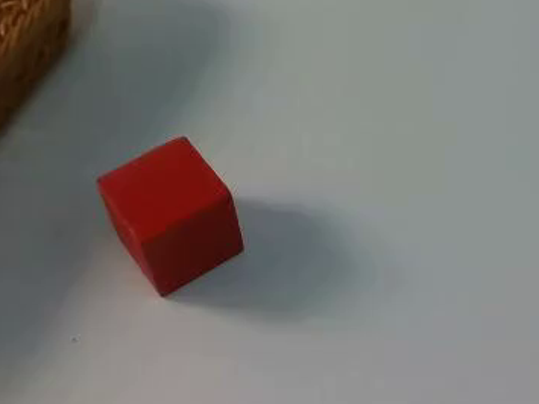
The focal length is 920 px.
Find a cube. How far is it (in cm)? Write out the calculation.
Pixel: (167, 214)
Edges: (140, 156), (207, 272)
Apparent size = √((207 - 140)² + (272 - 156)²) = 134 px
Actual size ≈ 6.8 cm
Distance from the camera = focal length × actual size / apparent size = 920 × 6.8 / 134 = 46.7 cm
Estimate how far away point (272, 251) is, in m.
0.484
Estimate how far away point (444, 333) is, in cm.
44.7
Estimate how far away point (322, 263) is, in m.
0.477
